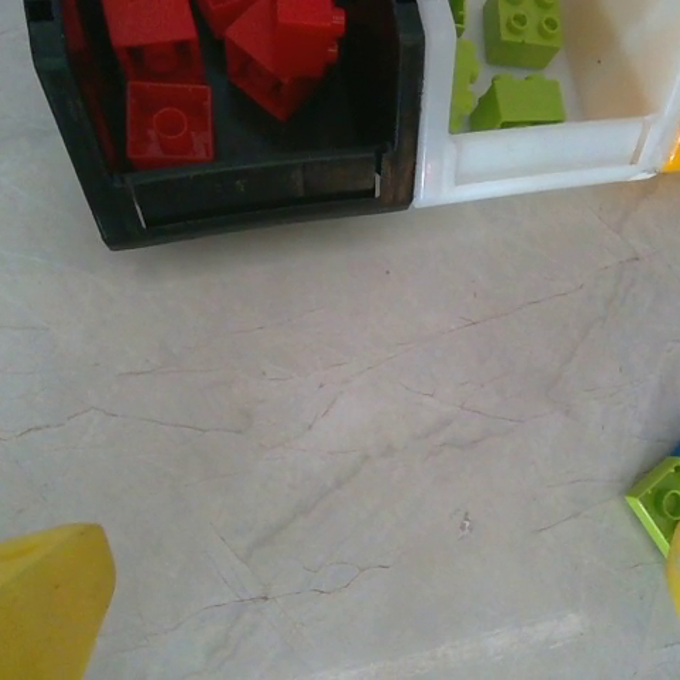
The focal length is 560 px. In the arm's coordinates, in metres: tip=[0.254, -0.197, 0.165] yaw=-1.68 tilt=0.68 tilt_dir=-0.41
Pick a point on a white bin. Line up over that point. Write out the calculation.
White bin: at (626, 64)
Spot straight below the gripper: (303, 489)
Gap right in the image ≈ 0.135 m
Gap up in the image ≈ 0.186 m
Image right, in the arm's axes = (cos(yaw), sin(yaw)) = (cos(-1.68), sin(-1.68)) = (-0.109, -0.994)
Image up, in the arm's axes = (-sin(yaw), cos(yaw)) = (0.994, -0.109)
Move = gap right * image right + gap up * image up = 0.135 * (-0.109, -0.994) + 0.186 * (0.994, -0.109) = (0.170, -0.154) m
New position = tip + move = (0.254, -0.197) + (0.170, -0.154) = (0.424, -0.351) m
Distance to move = sqrt(0.170^2 + (-0.154)^2) = 0.229 m
Lined up before moving (within 0.02 m)? 0.229 >= 0.02, so no
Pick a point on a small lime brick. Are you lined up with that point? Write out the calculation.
Small lime brick: at (523, 29)
Spot straight below the gripper: (303, 489)
Gap right in the image ≈ 0.094 m
Gap up in the image ≈ 0.209 m
Image right, in the arm's axes = (cos(yaw), sin(yaw)) = (cos(-1.68), sin(-1.68)) = (-0.109, -0.994)
Image up, in the arm's axes = (-sin(yaw), cos(yaw)) = (0.994, -0.109)
Move = gap right * image right + gap up * image up = 0.094 * (-0.109, -0.994) + 0.209 * (0.994, -0.109) = (0.197, -0.116) m
New position = tip + move = (0.254, -0.197) + (0.197, -0.116) = (0.451, -0.313) m
Distance to move = sqrt(0.197^2 + (-0.116)^2) = 0.229 m
Lined up (within 0.02 m)? 0.229 >= 0.02, so no
